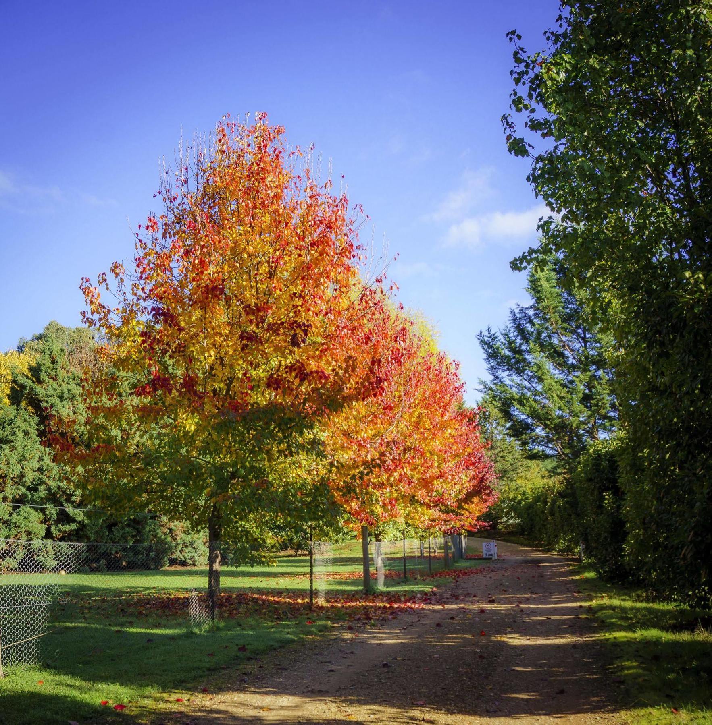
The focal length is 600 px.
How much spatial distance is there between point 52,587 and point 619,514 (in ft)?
55.2

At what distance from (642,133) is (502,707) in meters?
7.17

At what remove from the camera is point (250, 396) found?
36.8 ft

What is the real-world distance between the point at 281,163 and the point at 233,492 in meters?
6.40

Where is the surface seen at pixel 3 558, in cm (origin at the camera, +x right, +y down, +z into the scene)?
(-1355, 755, 2316)

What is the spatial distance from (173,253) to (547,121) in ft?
22.4

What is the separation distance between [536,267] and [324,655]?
7288 mm

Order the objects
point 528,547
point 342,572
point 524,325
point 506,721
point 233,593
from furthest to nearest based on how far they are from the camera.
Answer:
point 528,547, point 524,325, point 342,572, point 233,593, point 506,721

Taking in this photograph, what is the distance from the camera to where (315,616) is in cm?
1420

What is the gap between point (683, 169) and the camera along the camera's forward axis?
7.11m

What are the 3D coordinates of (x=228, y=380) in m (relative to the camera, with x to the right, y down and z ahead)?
(-2.43, 0.35, 11.44)

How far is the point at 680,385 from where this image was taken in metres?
6.52

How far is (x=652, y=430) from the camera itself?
715 centimetres

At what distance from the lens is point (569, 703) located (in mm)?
7066

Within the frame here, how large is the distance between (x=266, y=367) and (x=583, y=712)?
7.44 metres

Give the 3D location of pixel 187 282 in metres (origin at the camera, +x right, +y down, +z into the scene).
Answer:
(-3.10, -1.48, 11.07)

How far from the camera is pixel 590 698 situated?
7234mm

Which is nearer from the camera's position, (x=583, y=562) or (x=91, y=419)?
(x=91, y=419)

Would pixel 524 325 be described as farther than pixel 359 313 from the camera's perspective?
Yes

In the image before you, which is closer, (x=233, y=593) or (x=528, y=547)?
(x=233, y=593)

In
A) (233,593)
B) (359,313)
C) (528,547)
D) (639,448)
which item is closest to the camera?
(639,448)

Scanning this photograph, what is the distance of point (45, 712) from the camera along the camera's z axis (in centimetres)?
649

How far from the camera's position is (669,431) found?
6.77 m
